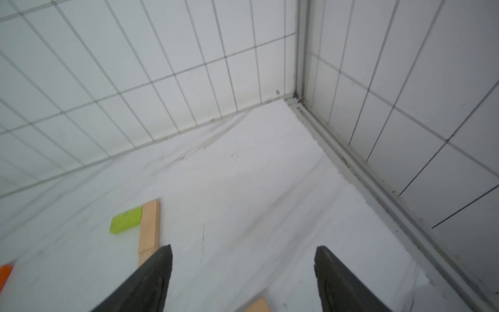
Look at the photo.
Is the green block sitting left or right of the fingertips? The answer is left.
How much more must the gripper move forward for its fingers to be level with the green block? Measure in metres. Still 0.180 meters.
